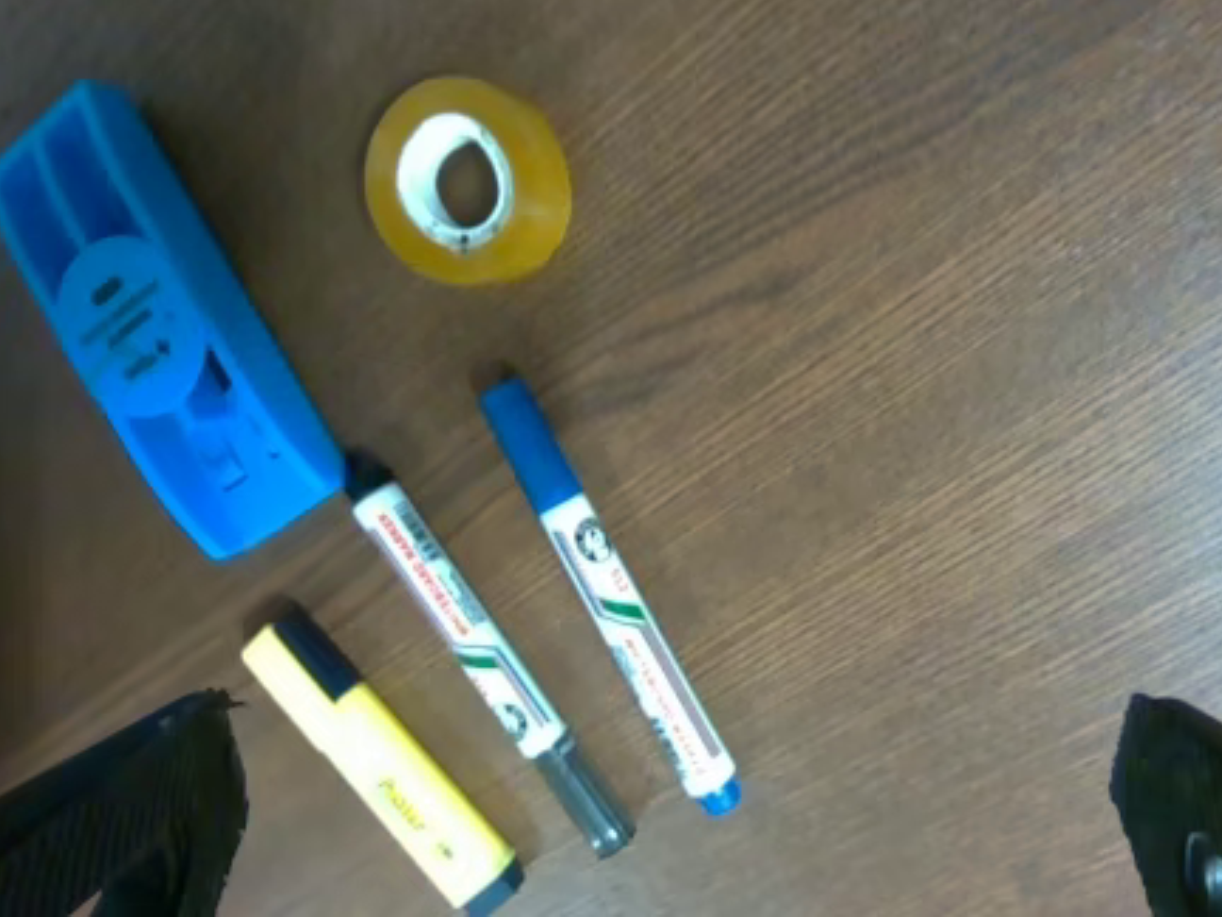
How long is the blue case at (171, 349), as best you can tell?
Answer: I'd put the blue case at (171, 349) at 14.4 cm.
